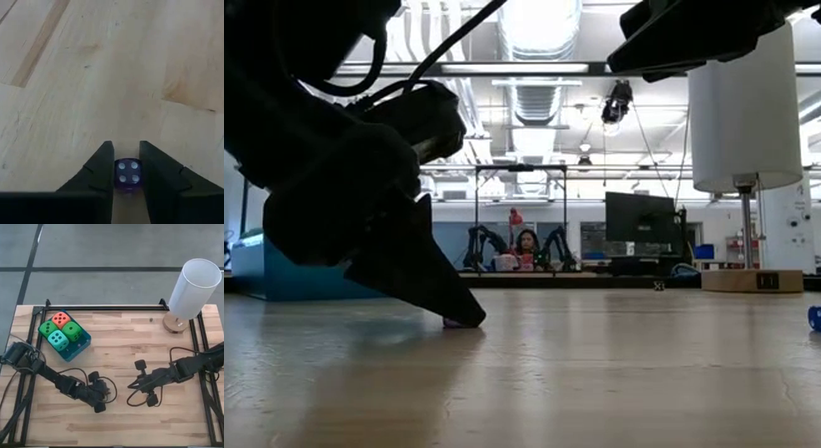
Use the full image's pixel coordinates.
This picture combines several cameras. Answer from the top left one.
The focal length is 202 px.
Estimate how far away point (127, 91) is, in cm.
11.7
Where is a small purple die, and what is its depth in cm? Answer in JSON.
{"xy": [127, 174], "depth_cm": 8.9}
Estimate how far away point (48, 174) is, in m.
0.097
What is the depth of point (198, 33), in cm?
13.8
